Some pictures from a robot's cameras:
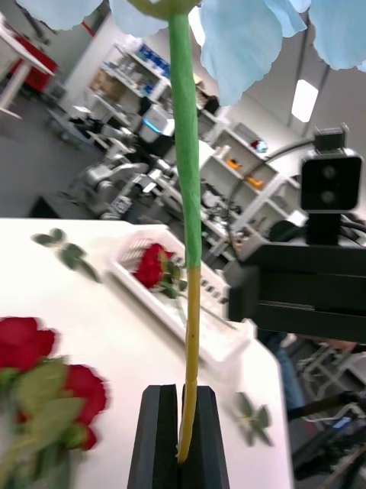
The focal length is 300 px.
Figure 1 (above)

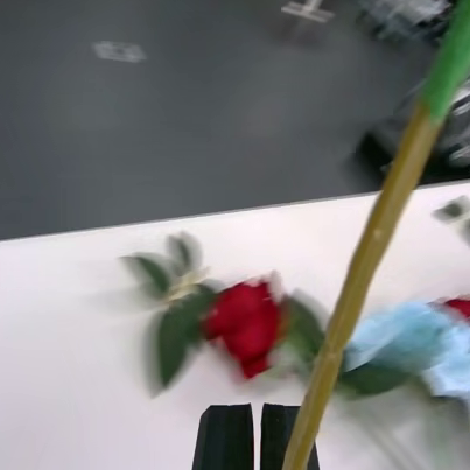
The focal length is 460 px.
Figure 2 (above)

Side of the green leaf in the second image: right.
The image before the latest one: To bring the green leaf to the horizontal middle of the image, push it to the right.
